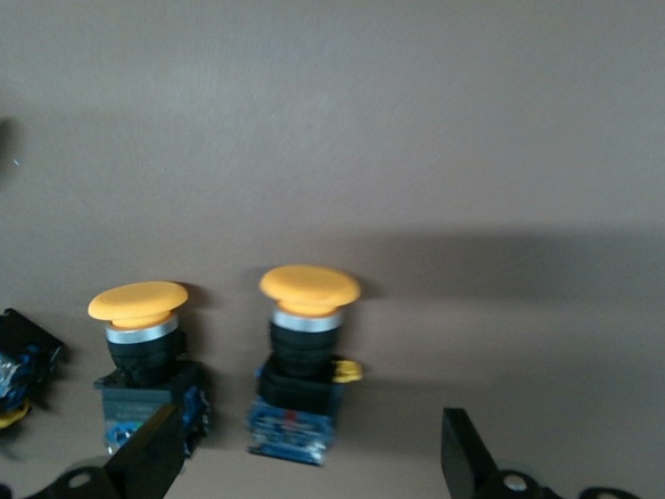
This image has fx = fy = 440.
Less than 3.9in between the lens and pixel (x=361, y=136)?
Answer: no
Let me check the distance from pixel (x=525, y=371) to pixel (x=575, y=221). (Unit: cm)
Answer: around 6.9cm
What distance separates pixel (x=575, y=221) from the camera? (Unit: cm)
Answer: around 18.0cm
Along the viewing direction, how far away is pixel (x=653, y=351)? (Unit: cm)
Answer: around 18.4cm
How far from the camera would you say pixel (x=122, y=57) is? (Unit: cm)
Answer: around 19.5cm
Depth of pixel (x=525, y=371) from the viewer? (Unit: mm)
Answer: around 192mm
